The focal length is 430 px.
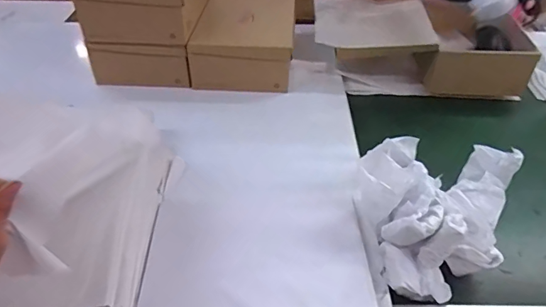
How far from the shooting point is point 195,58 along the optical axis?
1084 millimetres

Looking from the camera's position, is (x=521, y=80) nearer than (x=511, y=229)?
No

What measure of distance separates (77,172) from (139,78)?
2.203 feet

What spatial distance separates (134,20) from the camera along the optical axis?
40.93 inches

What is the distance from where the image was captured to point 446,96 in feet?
3.899

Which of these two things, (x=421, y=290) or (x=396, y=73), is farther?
(x=396, y=73)

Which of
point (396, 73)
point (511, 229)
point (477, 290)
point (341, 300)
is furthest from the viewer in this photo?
point (396, 73)

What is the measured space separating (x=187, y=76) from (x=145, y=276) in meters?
0.592

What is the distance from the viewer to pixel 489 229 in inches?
28.18

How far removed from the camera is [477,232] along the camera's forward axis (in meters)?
0.711

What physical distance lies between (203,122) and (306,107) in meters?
0.251

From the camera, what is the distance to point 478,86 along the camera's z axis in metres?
1.164

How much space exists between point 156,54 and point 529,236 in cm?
92.0

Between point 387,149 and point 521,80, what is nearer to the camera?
point 387,149

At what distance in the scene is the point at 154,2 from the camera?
1.006 m

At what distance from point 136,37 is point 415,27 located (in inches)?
30.72

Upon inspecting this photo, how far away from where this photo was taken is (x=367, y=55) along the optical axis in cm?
112.8

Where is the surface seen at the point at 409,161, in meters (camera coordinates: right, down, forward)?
(0.268, 0.016, 0.840)

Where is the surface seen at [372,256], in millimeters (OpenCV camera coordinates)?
(166, 172, 720)

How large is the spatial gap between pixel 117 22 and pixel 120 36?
0.124 feet

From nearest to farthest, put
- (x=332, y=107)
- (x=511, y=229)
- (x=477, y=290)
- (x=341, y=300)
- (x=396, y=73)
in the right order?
(x=341, y=300)
(x=477, y=290)
(x=511, y=229)
(x=332, y=107)
(x=396, y=73)

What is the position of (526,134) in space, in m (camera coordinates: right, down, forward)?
(0.691, -0.051, 1.164)

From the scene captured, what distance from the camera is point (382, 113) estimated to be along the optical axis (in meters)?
1.175
